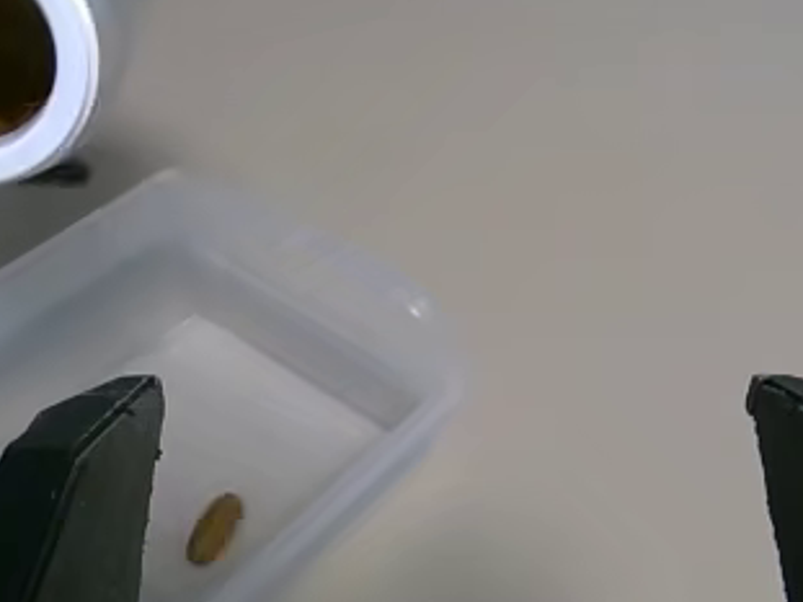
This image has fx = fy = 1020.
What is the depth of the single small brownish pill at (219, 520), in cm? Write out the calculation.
Actual span ~ 1.9 cm
Opposite edges: (197, 565), (233, 494)
Span in the image = sqrt((233 - 197)**2 + (565 - 494)**2) = 80 px
Distance from the camera = focal length * actual span / span in the image = 1020 * 1.9 / 80 = 24.2 cm
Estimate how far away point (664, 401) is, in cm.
26.7
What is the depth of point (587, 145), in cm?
35.1
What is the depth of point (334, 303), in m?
0.276
